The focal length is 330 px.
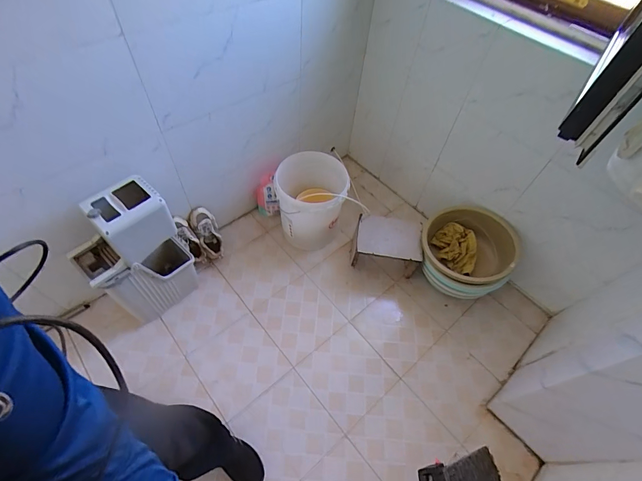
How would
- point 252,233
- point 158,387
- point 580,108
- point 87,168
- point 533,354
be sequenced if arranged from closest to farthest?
point 580,108 → point 87,168 → point 158,387 → point 533,354 → point 252,233

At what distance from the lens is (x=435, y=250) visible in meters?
1.557

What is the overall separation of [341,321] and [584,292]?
3.217 ft

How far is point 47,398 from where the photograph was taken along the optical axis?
256 millimetres

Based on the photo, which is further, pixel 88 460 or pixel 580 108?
pixel 580 108

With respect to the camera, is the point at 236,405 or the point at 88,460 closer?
the point at 88,460

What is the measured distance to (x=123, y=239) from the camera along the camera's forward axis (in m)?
1.008

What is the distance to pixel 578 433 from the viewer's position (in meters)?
0.990

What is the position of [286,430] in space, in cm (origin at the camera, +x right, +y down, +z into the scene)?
(-12.5, 70.0, 122.6)

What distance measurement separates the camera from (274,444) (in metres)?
1.195

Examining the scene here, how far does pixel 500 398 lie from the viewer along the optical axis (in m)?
1.235

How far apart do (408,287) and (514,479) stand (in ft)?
2.571

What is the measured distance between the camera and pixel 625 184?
753 mm

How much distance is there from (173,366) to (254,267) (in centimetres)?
51.6

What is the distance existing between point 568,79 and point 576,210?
18.26 inches

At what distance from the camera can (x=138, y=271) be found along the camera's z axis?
1.115 metres

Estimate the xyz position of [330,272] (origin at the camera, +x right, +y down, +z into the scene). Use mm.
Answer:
(43, 151, 1577)

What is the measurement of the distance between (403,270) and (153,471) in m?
1.363

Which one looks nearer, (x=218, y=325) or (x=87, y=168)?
(x=87, y=168)

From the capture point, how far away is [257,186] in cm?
166.0

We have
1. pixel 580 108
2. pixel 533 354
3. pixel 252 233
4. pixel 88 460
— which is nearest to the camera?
pixel 88 460

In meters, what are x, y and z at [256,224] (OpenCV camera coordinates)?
(-0.347, -0.085, 1.783)

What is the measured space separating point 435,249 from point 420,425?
0.737 metres
